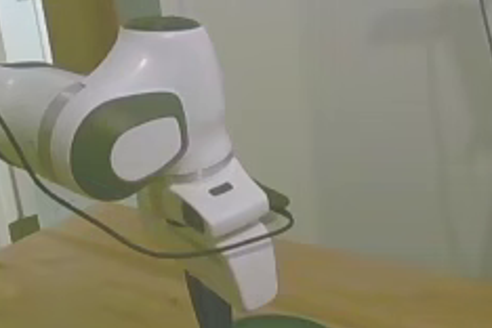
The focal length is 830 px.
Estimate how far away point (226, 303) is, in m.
0.817
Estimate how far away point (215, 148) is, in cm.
73.4
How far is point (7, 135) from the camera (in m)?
0.707
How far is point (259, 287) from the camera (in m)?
0.723
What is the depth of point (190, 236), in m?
0.781
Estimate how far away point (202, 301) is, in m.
0.819
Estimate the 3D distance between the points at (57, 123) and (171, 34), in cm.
11.8
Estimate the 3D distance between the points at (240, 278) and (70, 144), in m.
0.192
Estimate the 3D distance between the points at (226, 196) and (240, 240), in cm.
4.0
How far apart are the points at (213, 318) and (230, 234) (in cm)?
14.1
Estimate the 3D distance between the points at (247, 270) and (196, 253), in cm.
7.7
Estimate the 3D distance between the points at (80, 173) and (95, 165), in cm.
1.4
